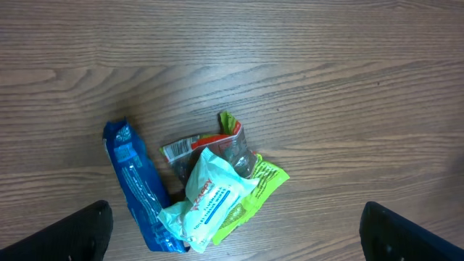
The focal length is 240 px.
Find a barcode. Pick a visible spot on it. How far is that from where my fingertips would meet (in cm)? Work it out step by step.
Where the fingertips would meet: pixel (230, 214), depth ~ 9.5 cm
Barcode: pixel (177, 148), depth ~ 30.1 cm
Ahead = object depth - fingertip depth = 30.1 - 9.5 = 20.6 cm
Right of the fingertips ~ -6.9 cm
Down from the fingertips ~ -1.1 cm
Total distance = sqrt(ahead**2 + right**2 + down**2) = sqrt(20.6**2 + (-6.9)**2 + (-1.1)**2) = 21.8 cm
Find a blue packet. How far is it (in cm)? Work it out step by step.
Position in the image: (146, 193)
Edge pixels: (125, 195), (161, 181)
Span in pixels = sqrt((161 - 125)**2 + (195 - 181)**2) = 39 px
Actual span ~ 4.5 cm
Distance from the camera = focal length * actual span / span in pixels = 240 * 4.5 / 39 = 27.7 cm
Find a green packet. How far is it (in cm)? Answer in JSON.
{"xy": [271, 175], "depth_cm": 33.4}
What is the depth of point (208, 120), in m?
0.326
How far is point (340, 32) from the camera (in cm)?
34.8
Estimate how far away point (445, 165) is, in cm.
41.6
